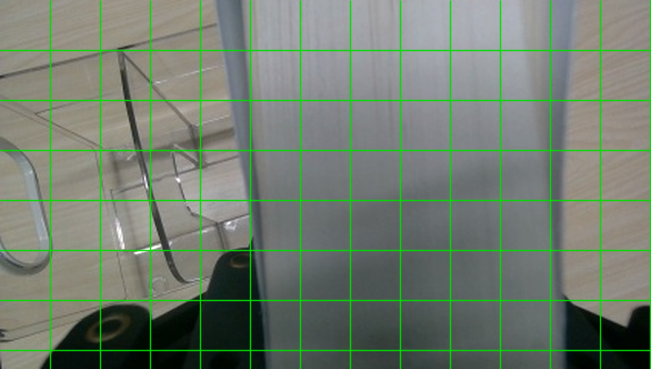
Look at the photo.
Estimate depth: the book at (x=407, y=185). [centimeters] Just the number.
5.8
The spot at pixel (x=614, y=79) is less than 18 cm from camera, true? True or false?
False.
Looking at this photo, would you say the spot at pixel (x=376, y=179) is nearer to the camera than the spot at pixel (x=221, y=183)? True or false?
True.
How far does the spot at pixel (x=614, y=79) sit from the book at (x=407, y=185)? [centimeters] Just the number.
43.3
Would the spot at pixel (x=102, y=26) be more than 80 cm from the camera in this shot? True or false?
False.
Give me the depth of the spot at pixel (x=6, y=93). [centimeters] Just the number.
20.2
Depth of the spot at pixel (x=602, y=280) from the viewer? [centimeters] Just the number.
31.4
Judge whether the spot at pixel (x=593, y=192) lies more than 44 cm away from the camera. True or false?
False.
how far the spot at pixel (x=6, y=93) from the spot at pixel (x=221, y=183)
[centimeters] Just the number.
15.5
